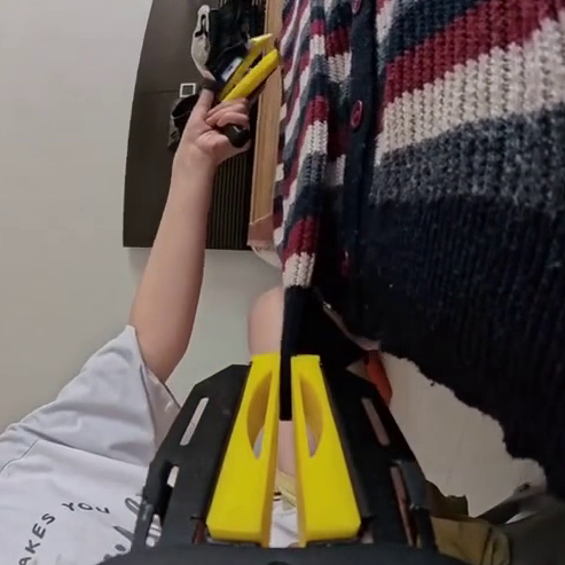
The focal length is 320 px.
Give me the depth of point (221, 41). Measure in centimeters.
The camera is 85.3cm from point (221, 41).
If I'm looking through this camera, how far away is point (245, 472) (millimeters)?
Roughly 64mm.
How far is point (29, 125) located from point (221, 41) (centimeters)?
Just about 124.2cm.
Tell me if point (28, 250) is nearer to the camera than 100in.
yes
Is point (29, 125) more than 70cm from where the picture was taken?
yes
